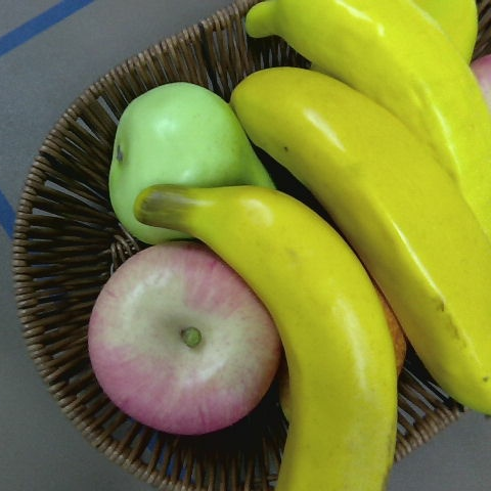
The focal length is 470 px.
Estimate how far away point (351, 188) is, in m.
0.17
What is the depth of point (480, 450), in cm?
26.5
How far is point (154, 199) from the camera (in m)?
0.19
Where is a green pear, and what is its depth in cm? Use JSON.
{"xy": [181, 135], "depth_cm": 19.8}
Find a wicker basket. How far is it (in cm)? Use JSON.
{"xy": [72, 242], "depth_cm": 24.5}
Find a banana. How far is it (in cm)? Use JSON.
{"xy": [397, 207], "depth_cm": 17.1}
